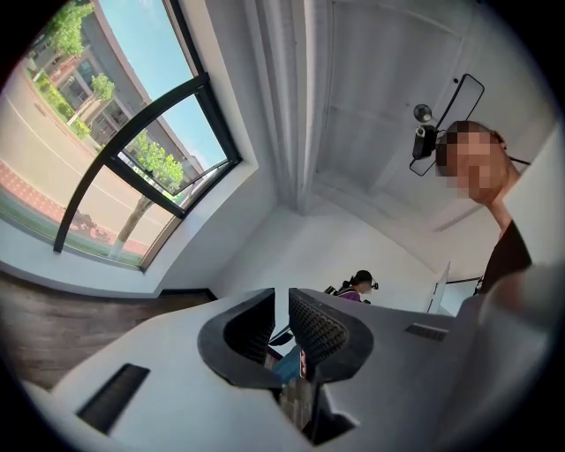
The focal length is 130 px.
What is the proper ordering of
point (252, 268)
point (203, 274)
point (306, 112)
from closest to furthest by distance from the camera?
point (306, 112) → point (203, 274) → point (252, 268)

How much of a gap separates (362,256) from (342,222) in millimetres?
608

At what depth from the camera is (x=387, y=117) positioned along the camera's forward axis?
3.768 ft

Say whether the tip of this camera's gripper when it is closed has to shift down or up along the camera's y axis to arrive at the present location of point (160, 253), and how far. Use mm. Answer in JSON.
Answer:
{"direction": "down", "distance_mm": 239}

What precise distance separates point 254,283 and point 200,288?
786 mm

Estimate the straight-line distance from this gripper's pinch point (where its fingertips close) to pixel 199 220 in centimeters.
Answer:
127.6

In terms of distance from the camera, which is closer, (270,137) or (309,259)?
(270,137)

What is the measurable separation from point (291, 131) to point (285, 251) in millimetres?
1521

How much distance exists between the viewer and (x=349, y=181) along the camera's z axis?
2361 mm

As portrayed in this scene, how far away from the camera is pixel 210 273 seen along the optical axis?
64.91 inches

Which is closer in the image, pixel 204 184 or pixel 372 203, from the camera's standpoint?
pixel 204 184

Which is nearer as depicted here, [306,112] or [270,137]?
[306,112]

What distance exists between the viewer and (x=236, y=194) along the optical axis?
126.0 centimetres

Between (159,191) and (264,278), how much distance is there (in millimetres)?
1626

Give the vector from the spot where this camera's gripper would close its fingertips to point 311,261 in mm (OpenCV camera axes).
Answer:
(427, 488, 1747)

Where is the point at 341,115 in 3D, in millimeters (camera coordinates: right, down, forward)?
(860, -1561, 1495)

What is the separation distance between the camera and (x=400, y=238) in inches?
71.49

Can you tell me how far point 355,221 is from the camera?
6.614ft

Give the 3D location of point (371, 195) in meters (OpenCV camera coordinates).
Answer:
(1.693, -0.540, 2.200)

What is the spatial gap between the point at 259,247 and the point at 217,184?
1.114m

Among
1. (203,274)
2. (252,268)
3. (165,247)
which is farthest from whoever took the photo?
(252,268)

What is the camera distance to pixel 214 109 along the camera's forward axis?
0.810m

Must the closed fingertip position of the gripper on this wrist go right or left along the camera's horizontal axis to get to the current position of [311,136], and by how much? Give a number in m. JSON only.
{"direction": "right", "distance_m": 0.217}

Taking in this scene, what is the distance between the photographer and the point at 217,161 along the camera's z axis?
49.62 inches

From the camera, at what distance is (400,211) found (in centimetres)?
201.4

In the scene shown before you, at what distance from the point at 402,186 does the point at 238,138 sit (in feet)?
8.534

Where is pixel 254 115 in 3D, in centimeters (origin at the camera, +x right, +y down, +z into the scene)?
(-20.9, -87.2, 88.0)
